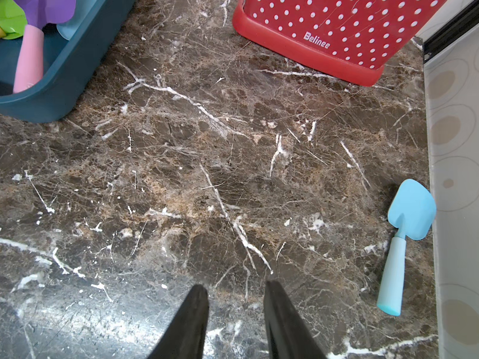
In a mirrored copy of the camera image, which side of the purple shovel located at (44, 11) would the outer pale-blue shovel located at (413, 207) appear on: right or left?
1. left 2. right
1
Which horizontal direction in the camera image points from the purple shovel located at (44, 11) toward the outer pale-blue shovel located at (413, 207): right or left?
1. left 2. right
2
